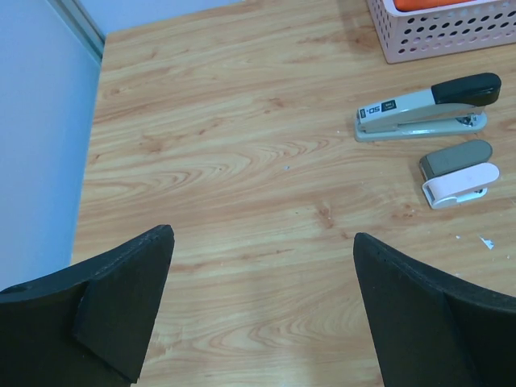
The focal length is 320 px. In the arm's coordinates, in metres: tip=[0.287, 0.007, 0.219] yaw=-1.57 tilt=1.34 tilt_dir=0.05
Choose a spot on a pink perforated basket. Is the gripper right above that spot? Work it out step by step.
Pink perforated basket: pixel (476, 24)
Spot straight below the gripper: (298, 300)
Gap right in the image ≈ 0.229 m
Gap up in the image ≈ 0.316 m
Image right, in the arm's axes = (cos(yaw), sin(yaw)) = (cos(-1.57), sin(-1.57)) = (0.001, -1.000)
Image up, in the arm's axes = (-sin(yaw), cos(yaw)) = (1.000, 0.001)
Move = gap right * image right + gap up * image up = 0.229 * (0.001, -1.000) + 0.316 * (1.000, 0.001) = (0.316, -0.229) m
New position = tip + move = (0.287, 0.007) + (0.316, -0.229) = (0.603, -0.222) m
Length of the move = sqrt(0.316^2 + (-0.229)^2) = 0.390 m
Lined up (within 0.02 m)? 0.390 >= 0.02, so no
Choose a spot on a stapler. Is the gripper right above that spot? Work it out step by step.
Stapler: pixel (447, 109)
Spot straight below the gripper: (298, 300)
Gap right in the image ≈ 0.173 m
Gap up in the image ≈ 0.196 m
Image right, in the arm's axes = (cos(yaw), sin(yaw)) = (cos(-1.57), sin(-1.57)) = (0.001, -1.000)
Image up, in the arm's axes = (-sin(yaw), cos(yaw)) = (1.000, 0.001)
Move = gap right * image right + gap up * image up = 0.173 * (0.001, -1.000) + 0.196 * (1.000, 0.001) = (0.196, -0.173) m
New position = tip + move = (0.287, 0.007) + (0.196, -0.173) = (0.483, -0.166) m
Length of the move = sqrt(0.196^2 + (-0.173)^2) = 0.261 m
Lined up (within 0.02 m)? 0.261 >= 0.02, so no
